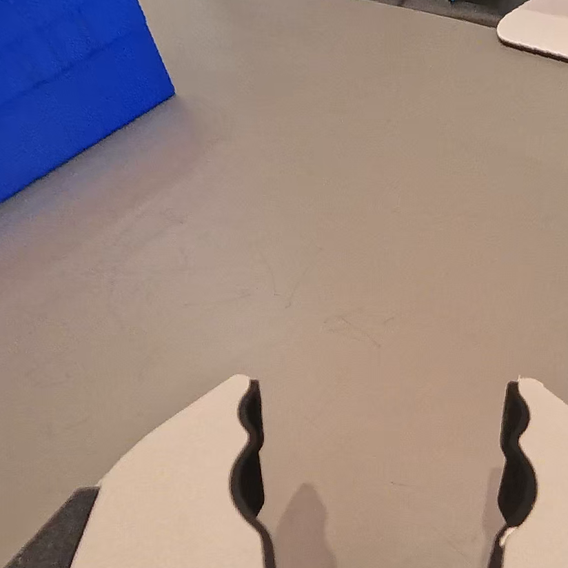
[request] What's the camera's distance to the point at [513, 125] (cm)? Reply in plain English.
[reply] 32.3 centimeters or so.
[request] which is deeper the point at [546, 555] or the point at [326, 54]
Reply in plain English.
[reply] the point at [326, 54]
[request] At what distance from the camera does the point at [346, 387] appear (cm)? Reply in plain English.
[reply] It's about 22.7 centimeters away.
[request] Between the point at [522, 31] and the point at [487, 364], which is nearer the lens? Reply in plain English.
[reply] The point at [487, 364] is closer to the camera.
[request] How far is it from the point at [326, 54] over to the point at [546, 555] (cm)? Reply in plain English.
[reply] I'd say 45.9 centimeters.
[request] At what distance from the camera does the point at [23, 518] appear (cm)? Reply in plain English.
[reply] It's 24.0 centimeters away.
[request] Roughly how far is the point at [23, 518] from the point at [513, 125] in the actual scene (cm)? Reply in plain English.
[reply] It comes to 31.4 centimeters.
